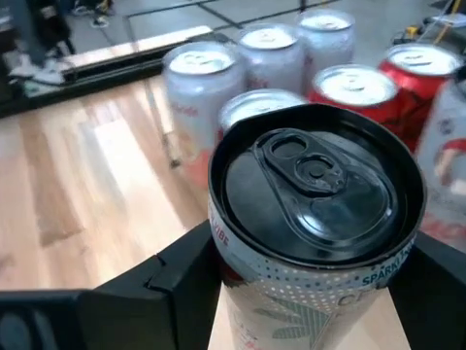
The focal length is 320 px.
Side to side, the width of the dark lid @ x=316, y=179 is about 5.4 centimeters.
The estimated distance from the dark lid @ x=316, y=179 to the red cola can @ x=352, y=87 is 15.4 centimeters.
